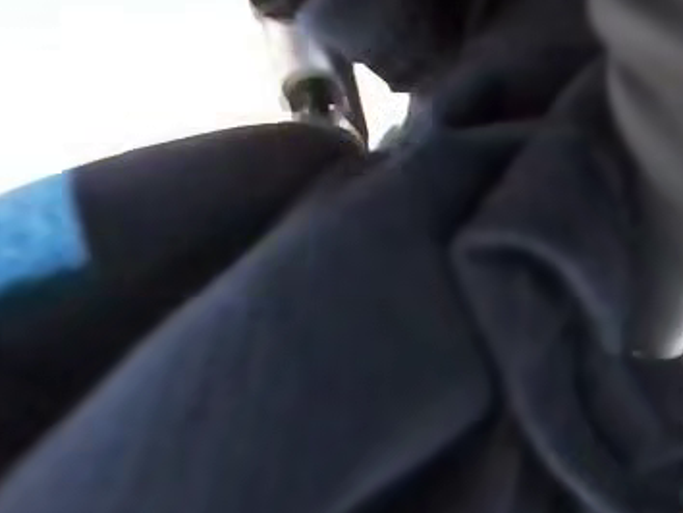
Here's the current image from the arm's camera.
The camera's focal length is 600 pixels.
Input: Please compute the straight-line distance between the point at [585, 99] and the point at [334, 199].
A) 2.3 cm B) 3.3 cm
Output: B)
Input: From the camera, how far is the point at [332, 199]?
A) 10.4 cm B) 7.2 cm
Output: B)
Input: How far is the point at [220, 398] from where the picture was taken?
A) 5.7 cm B) 2.6 cm
Output: A)
